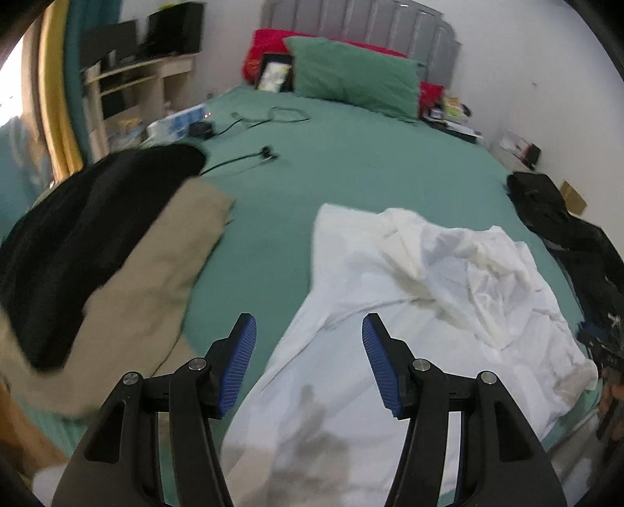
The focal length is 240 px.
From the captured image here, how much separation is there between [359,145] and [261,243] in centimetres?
44.3

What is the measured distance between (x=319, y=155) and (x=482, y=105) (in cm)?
203.3

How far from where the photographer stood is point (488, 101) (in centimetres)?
132.5

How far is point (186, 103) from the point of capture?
1.37m

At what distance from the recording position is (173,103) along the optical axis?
1334 mm

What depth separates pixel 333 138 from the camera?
0.59 m

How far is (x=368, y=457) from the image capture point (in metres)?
0.13

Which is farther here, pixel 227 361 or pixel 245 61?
pixel 245 61

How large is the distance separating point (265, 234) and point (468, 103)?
2.18 m

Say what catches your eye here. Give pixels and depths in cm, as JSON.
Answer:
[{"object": "large white garment", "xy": [410, 296], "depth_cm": 26.1}, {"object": "green bed", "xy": [351, 168], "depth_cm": 47.7}, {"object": "green pillow", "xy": [355, 74], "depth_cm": 87.5}]

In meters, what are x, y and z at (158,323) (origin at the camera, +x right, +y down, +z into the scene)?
(-0.125, 0.058, 0.166)

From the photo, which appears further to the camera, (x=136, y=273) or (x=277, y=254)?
(x=277, y=254)

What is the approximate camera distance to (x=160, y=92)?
3.469 feet

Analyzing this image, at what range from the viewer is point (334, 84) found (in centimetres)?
92.1

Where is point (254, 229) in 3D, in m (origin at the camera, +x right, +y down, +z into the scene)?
(-0.072, -0.034, 0.315)

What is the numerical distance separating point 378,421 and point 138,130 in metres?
1.62

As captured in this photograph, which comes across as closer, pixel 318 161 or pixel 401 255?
pixel 401 255

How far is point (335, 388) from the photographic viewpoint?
0.591 feet
